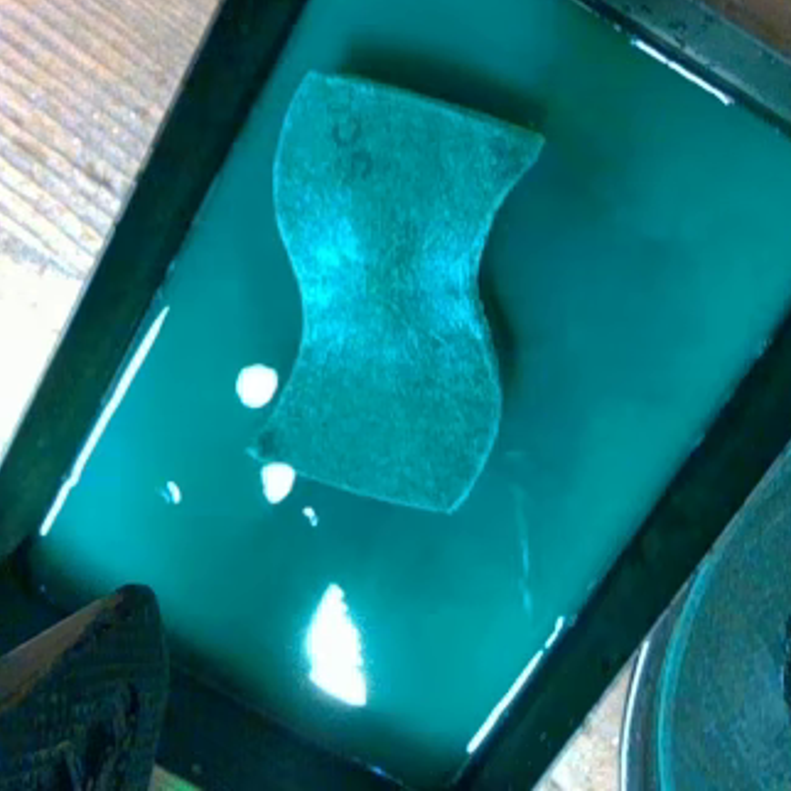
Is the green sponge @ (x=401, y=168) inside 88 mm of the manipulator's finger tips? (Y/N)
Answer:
N
